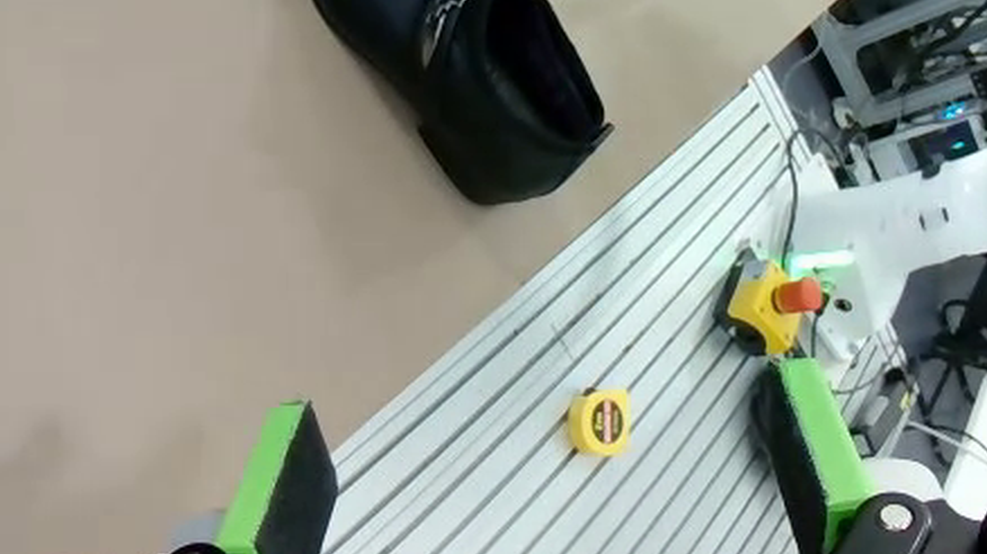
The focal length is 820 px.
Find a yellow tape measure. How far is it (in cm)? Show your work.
Pixel: (598, 417)
Endpoints: (598, 390), (598, 456)
Span in pixels = 456 - 390 = 66 px
Real span ~ 5.8 cm
Distance = focal length * real span / span in pixels = 820 * 5.8 / 66 = 72.1 cm
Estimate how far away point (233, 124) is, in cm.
42.6
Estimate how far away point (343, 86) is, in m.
0.479
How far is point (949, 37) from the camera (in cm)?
247.6
